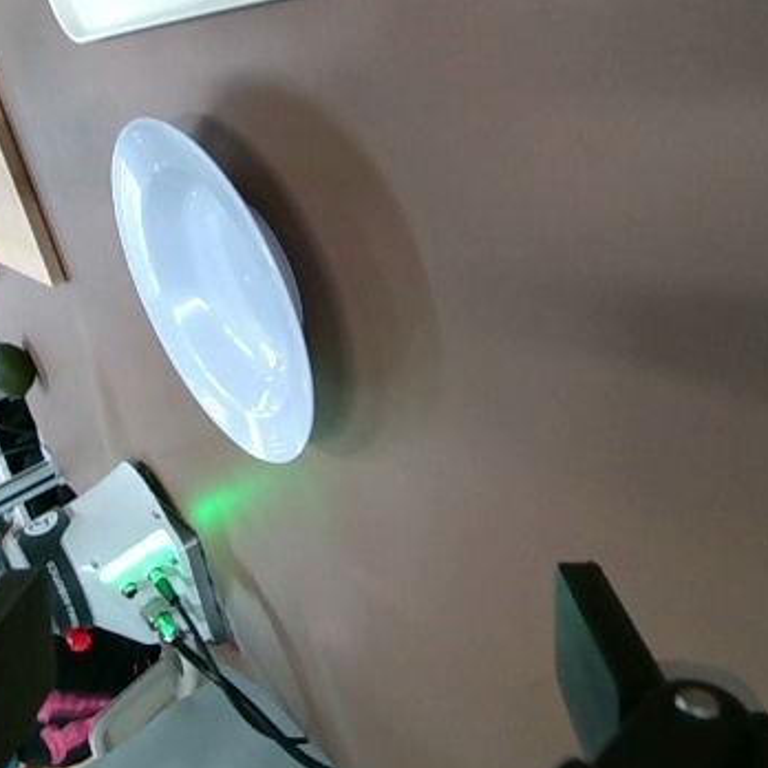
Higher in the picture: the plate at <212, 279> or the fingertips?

The plate at <212, 279>.

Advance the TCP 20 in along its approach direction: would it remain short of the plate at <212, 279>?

Nope.

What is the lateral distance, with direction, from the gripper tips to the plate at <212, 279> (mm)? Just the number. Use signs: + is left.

+82

